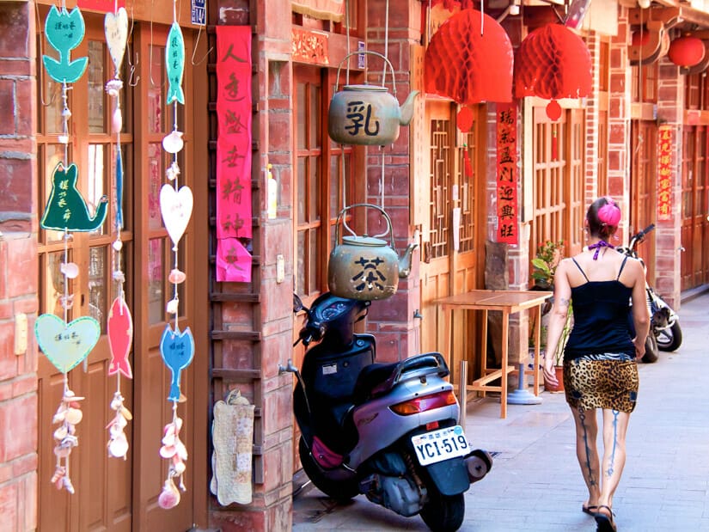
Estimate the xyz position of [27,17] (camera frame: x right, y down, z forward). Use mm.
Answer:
(-1063, -809, 7182)

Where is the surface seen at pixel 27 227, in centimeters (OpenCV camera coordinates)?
(-108, -13, 728)

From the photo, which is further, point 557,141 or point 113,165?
point 557,141

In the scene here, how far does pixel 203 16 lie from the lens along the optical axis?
10.2 m

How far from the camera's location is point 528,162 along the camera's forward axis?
18.8 meters

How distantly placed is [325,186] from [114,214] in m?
4.06

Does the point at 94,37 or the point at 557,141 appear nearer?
the point at 94,37

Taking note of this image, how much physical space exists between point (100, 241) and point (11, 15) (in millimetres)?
2002

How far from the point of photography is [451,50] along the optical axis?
14.7 metres

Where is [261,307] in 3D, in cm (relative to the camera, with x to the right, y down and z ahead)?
(-43, 19, 1031)

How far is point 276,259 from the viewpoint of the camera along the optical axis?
1051cm

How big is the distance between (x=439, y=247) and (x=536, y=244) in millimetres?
3519

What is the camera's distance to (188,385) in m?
10.3

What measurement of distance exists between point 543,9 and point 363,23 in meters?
4.89

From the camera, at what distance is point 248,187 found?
10.2m

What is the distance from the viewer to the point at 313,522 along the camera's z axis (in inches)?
460

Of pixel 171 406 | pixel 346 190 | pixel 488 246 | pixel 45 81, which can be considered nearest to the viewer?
pixel 45 81

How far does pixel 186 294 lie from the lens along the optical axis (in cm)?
1031

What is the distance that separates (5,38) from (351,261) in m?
4.25

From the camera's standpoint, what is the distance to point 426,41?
1536 centimetres

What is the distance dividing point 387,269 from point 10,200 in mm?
4213

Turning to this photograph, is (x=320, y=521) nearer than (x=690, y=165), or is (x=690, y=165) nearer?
(x=320, y=521)

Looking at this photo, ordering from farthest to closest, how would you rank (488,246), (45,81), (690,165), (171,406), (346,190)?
(690,165) > (488,246) > (346,190) > (171,406) > (45,81)
